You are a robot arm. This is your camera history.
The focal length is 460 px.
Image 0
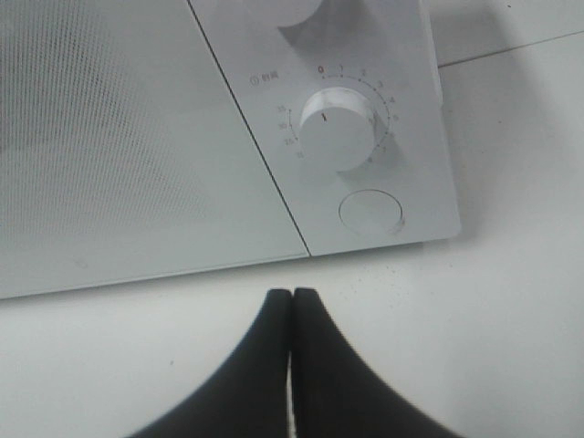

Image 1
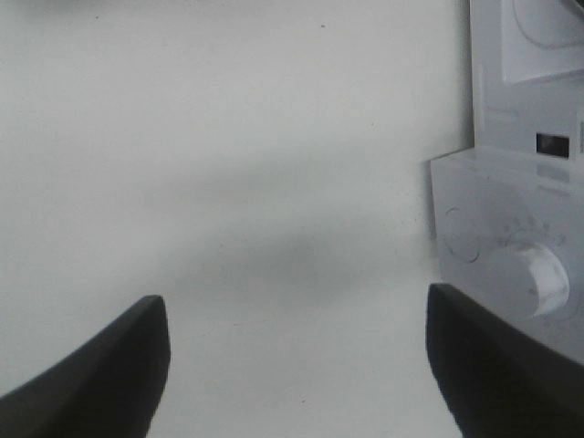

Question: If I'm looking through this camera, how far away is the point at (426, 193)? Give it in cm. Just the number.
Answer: 33.4

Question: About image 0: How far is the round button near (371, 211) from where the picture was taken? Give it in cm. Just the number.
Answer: 25.6

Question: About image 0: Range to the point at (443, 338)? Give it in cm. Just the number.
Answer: 23.9

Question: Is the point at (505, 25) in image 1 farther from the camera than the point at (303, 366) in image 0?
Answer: yes

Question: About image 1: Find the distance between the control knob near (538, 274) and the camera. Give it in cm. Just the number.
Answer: 21.8

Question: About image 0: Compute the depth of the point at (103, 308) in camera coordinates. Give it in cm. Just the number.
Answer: 37.7

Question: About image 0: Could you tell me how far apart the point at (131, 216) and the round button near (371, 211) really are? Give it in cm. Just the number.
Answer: 14.5

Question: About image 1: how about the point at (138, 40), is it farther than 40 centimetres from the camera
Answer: no

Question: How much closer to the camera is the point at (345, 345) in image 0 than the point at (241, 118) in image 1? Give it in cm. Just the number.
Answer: 19.9

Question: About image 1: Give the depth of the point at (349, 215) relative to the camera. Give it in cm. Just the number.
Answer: 32.2

